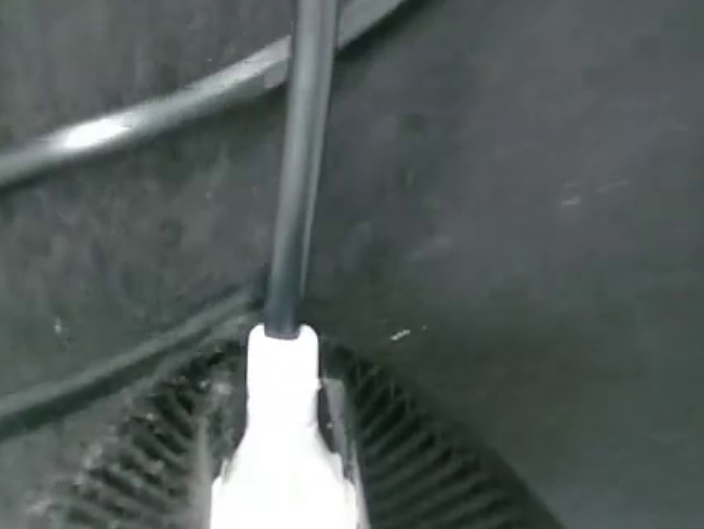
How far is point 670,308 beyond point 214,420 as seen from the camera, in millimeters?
28
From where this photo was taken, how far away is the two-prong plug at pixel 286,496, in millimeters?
116
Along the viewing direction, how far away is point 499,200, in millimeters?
129
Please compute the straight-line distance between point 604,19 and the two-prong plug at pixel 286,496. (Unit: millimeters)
91
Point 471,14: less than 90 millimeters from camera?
No.
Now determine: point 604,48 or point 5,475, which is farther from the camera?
point 5,475
